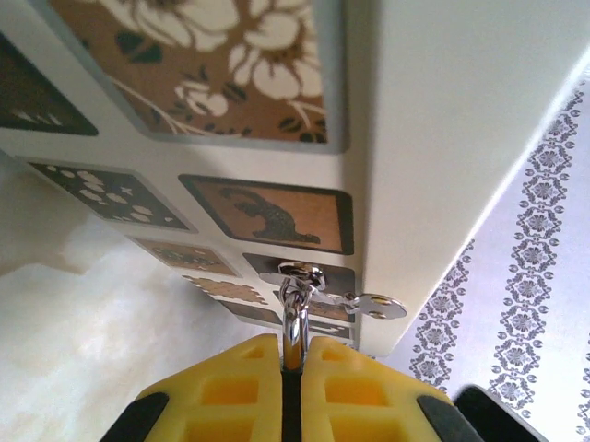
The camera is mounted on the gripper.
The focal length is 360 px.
[request] Check: the surface at 386,34 nearer than 0.7 in to camera? (yes/no)
[reply] no
[request] Who's closer to the camera, the surface at 365,289 or the surface at 93,409?
[reply] the surface at 365,289
[request] how much behind the surface at 205,235 is the surface at 209,310
A rough figure will do.
[reply] 4 in
[request] Determine whether the surface at 574,310 is positioned farther from the camera than the surface at 338,35. (yes/no)
[reply] yes
[request] How far does the surface at 93,409 sit from the surface at 365,289? A rough figure will do.
[reply] 4 in
[request] If I drew a straight line from the surface at 386,34 to the surface at 205,235, how long would it be? A rough figure will do.
[reply] 3 in
